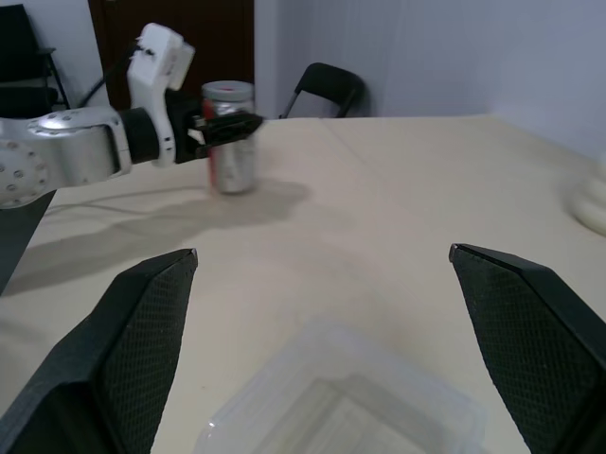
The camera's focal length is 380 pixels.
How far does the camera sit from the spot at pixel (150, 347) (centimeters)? 7.0
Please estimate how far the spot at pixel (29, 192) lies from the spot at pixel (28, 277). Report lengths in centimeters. 7.8
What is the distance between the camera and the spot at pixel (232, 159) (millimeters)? 390
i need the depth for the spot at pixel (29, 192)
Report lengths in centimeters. 28.1
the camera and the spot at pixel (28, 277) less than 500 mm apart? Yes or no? Yes
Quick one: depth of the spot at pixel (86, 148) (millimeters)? 292
